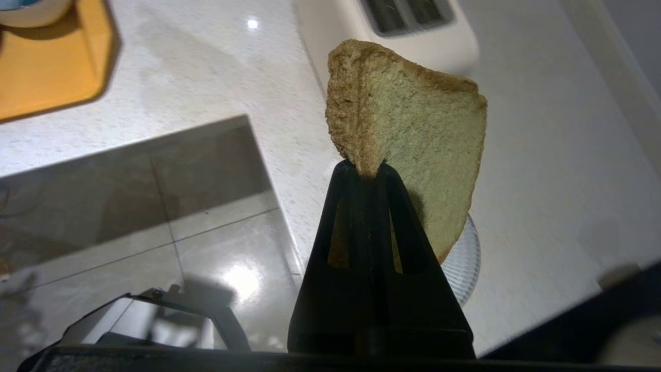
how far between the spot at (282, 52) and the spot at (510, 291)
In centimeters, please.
The distance is about 43.5 cm.
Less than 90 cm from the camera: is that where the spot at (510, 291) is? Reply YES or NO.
YES
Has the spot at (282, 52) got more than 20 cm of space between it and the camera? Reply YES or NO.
YES
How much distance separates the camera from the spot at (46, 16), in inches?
It's about 15.3 in away.
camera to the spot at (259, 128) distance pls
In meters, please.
The spot at (259, 128) sits about 0.430 m away.
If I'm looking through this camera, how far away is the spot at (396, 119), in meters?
Its depth is about 0.121 m.
